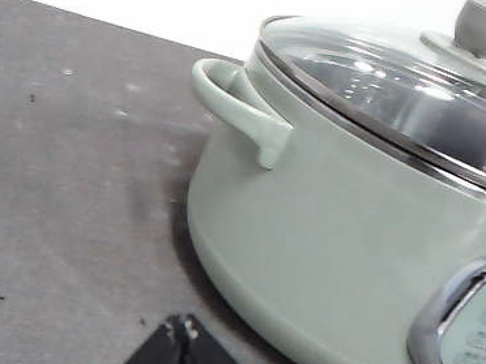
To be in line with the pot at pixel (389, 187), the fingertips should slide nine centimetres to the right.
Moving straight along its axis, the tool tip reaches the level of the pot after thirteen centimetres.
